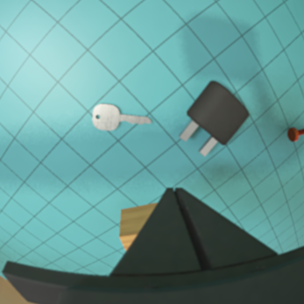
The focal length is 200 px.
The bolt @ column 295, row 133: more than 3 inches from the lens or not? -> yes
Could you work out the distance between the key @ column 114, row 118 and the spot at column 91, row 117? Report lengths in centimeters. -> 1.9 centimeters
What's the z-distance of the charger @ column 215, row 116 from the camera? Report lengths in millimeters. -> 133 millimeters
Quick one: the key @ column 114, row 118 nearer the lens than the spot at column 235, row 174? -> yes
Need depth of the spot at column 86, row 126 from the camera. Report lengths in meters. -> 0.152 meters
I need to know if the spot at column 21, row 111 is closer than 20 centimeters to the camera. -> yes
